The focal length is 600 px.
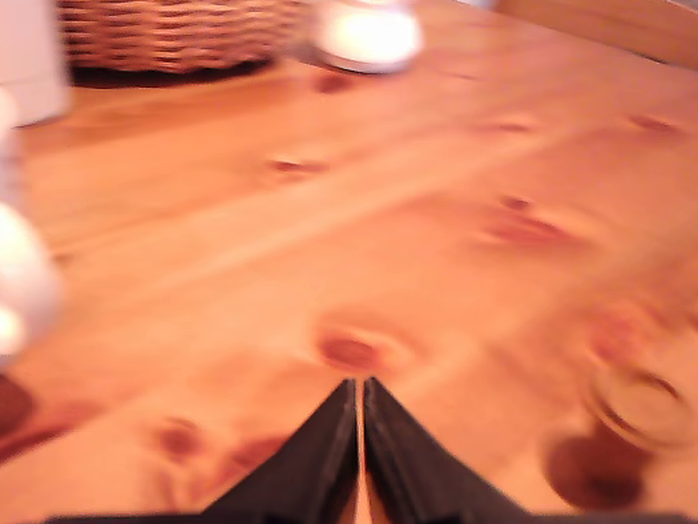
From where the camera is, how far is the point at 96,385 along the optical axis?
189mm

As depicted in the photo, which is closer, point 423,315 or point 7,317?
point 7,317

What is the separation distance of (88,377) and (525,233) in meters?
0.195

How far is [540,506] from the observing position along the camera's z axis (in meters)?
0.169

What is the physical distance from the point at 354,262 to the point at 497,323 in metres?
0.063

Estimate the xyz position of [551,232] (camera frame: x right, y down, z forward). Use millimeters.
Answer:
(94, -14, 286)

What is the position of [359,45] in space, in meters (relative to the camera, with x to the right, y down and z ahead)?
(0.008, -0.159, 0.444)

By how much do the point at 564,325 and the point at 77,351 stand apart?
0.175 metres

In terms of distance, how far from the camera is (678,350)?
22.6 cm

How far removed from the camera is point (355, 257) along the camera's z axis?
0.842 feet

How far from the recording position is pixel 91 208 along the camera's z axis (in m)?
0.269

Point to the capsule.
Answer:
(636,406)

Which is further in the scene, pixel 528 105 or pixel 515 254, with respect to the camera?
pixel 528 105

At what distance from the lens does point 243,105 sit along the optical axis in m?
0.377

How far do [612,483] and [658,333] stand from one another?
7.9 centimetres

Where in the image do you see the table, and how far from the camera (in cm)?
[463, 206], 29.8 cm

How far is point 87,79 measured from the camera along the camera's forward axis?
390 millimetres

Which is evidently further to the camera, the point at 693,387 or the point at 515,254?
the point at 515,254

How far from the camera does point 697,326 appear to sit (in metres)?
0.238
